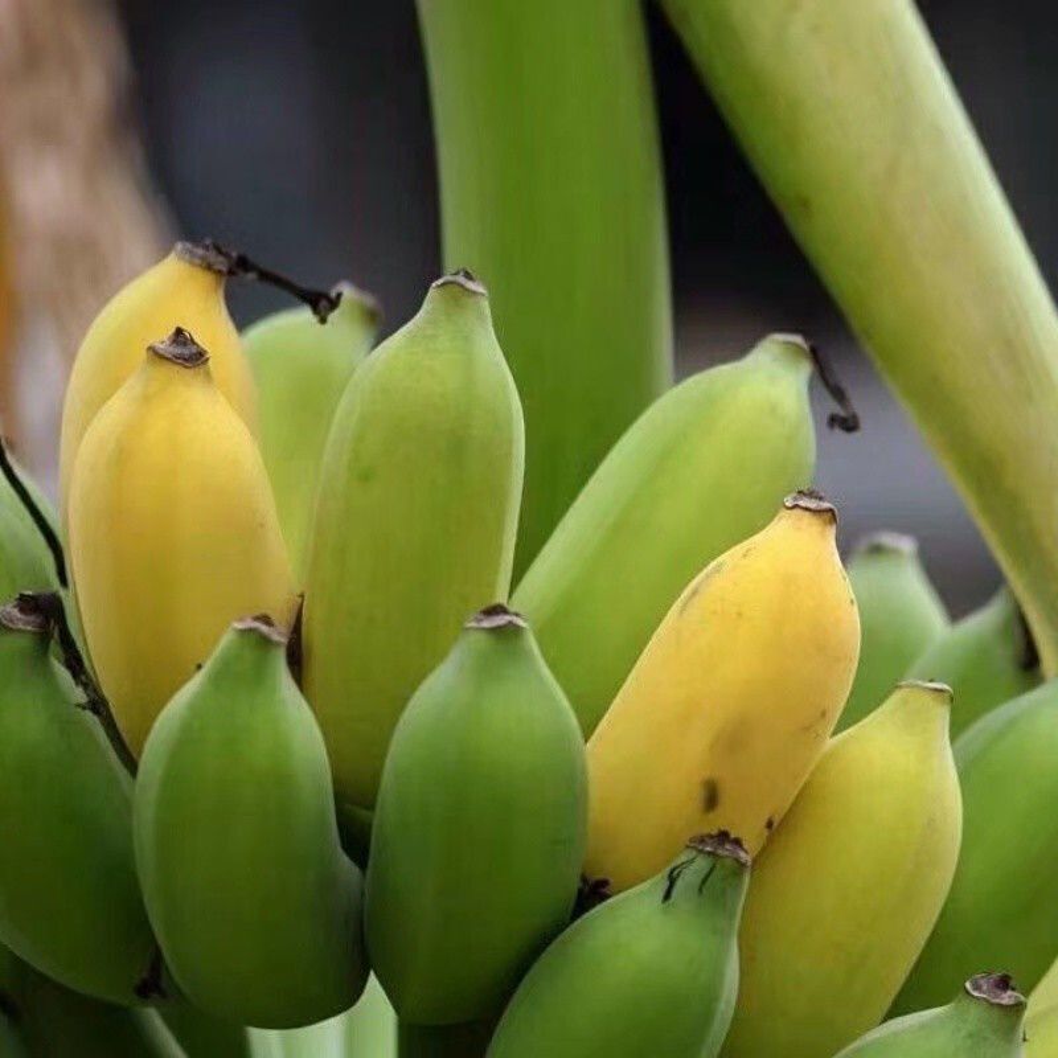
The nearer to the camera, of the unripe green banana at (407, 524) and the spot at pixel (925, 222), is the unripe green banana at (407, 524).
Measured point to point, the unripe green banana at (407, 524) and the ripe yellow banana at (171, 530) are 4.5 cm apart.
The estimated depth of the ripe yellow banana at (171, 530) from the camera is 57.9 cm.
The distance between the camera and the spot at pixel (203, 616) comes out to 58.8 cm.
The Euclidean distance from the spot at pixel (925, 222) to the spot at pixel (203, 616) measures 19.2 cm.
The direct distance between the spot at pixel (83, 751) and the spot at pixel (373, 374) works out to 9.1 cm.
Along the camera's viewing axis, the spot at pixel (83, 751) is 58.0 cm out.
